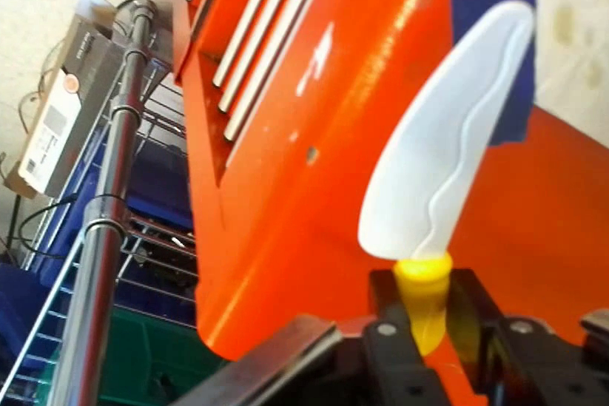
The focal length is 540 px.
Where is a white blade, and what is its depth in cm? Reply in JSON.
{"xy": [422, 177], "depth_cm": 13.9}
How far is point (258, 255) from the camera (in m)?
0.213
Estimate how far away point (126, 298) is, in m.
0.497
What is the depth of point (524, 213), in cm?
22.0
